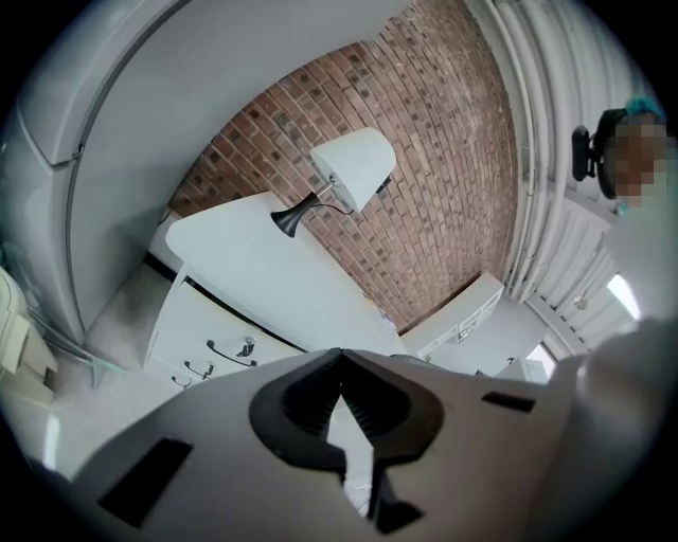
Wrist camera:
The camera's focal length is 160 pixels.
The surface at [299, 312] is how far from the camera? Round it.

about 0.27 meters

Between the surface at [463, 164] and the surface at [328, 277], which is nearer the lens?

the surface at [328, 277]

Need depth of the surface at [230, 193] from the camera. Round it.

about 0.59 meters

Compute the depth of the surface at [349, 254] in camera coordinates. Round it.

about 0.95 meters

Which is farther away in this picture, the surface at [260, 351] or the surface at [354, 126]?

the surface at [354, 126]

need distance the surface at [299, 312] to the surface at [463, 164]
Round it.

about 1.26 meters

